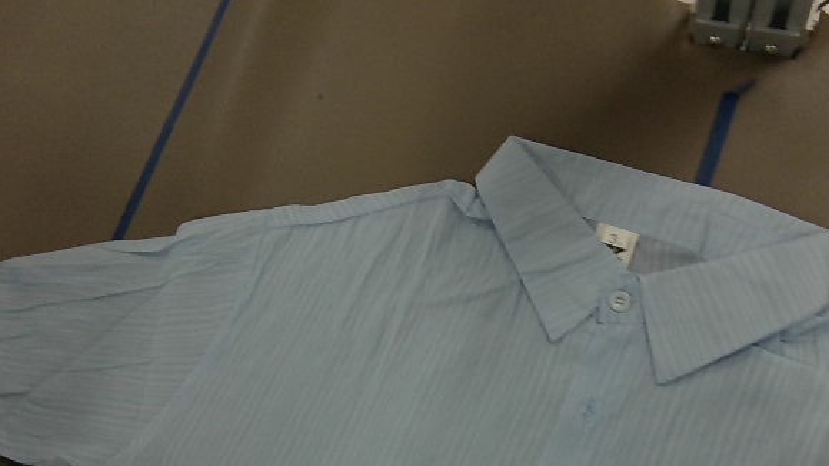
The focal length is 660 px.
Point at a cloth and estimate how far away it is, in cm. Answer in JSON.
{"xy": [398, 425], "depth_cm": 40.7}
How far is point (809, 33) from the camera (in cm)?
40.0
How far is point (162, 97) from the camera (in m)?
0.527
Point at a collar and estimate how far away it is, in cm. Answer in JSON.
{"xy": [761, 279], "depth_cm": 36.9}
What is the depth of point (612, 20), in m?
0.441
